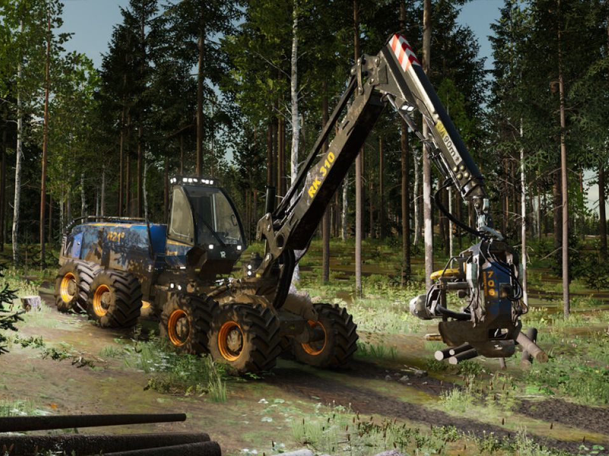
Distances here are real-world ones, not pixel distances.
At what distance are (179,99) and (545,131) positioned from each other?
20.3m

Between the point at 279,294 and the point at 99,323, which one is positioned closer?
the point at 279,294

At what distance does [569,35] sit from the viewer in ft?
64.9

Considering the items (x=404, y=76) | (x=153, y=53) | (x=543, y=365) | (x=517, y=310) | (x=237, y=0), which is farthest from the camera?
(x=153, y=53)

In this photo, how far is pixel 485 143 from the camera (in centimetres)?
3959

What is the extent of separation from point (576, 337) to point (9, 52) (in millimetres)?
27886

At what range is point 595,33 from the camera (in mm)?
27043

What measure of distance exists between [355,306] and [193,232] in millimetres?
8732

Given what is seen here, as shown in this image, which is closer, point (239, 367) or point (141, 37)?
point (239, 367)

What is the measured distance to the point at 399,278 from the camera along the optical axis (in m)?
28.1

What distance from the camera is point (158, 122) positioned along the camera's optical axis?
110 ft

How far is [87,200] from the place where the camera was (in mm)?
72431

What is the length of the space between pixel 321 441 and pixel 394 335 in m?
8.12

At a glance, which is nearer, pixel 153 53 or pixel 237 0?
pixel 237 0

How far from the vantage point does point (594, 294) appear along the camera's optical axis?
87.5 ft

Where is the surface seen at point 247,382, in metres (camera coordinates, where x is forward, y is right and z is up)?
(9.61, -0.95, -2.55)

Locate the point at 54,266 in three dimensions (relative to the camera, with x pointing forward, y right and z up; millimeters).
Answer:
(29535, -12807, -2002)

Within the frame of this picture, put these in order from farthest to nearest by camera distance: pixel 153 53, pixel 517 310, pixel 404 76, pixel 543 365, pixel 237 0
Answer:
pixel 153 53 > pixel 237 0 > pixel 543 365 > pixel 404 76 > pixel 517 310

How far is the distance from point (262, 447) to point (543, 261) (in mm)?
36608

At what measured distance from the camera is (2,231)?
87.9ft

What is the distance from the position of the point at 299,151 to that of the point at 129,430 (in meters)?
41.6

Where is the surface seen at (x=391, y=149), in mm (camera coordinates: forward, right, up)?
(55182, 8119, 7422)

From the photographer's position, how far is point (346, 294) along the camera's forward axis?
2376 cm
